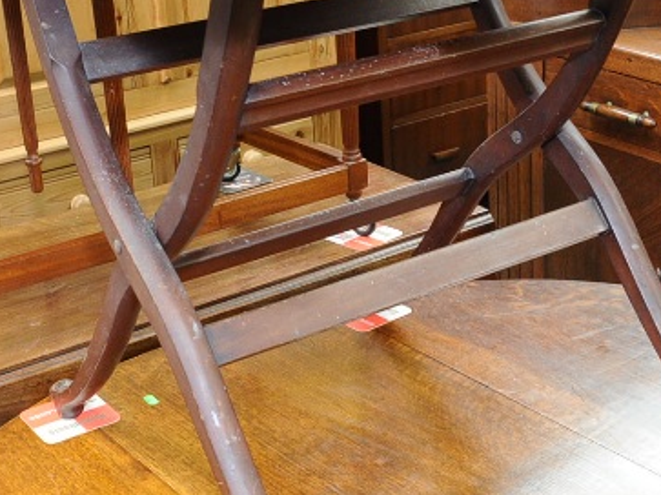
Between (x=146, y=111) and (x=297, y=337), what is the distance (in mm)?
1788

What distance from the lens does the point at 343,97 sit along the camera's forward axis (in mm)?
1318

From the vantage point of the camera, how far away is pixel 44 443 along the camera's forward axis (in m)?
1.60

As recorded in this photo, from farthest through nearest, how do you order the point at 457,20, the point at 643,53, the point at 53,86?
the point at 457,20 → the point at 643,53 → the point at 53,86

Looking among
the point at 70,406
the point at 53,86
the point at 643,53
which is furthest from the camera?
the point at 643,53

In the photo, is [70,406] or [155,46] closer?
[155,46]

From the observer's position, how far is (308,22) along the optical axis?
142 cm

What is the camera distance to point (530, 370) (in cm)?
167

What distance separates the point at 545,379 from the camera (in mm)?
1644

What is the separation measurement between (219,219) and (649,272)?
2.87ft

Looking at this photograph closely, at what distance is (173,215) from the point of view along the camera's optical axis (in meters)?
1.34

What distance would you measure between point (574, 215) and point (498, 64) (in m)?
0.19

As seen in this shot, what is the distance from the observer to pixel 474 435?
5.05 feet

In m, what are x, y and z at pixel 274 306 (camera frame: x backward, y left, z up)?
(-1.30, 0.05, -0.06)

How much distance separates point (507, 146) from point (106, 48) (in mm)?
468

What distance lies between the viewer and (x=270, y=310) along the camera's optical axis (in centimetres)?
129

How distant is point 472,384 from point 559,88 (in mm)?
418

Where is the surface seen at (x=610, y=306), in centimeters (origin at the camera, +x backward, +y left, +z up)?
(-181, -39, -8)

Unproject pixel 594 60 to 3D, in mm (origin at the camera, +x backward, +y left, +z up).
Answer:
(-1431, -291, 206)

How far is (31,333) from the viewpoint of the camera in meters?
1.94

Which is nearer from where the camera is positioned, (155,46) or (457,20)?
(155,46)

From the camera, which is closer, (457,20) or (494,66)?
(494,66)

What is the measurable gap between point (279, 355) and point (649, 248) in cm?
91
